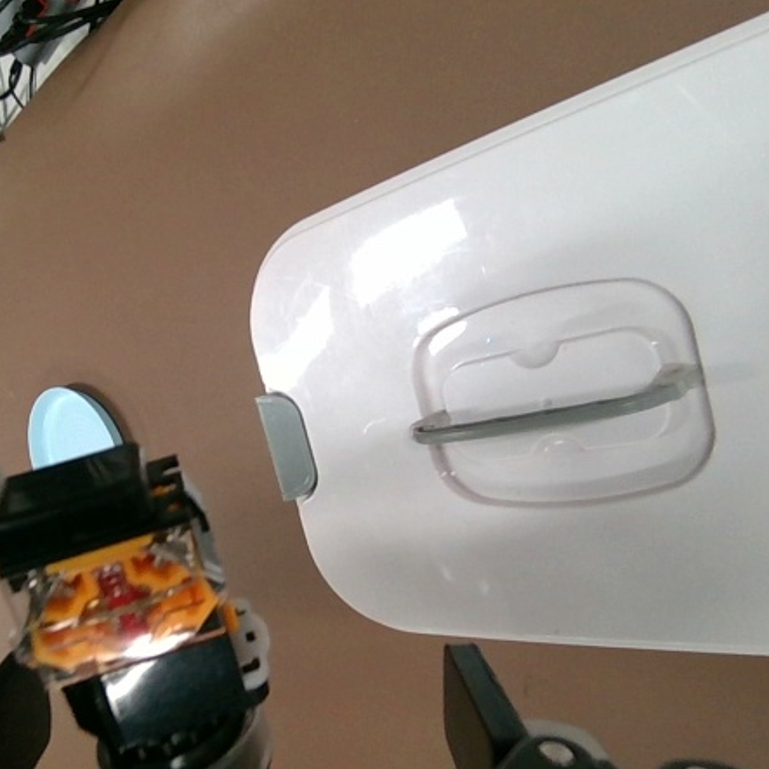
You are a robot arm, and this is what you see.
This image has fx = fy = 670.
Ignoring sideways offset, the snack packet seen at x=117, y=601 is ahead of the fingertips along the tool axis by 6.1 cm.
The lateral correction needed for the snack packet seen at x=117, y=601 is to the left.
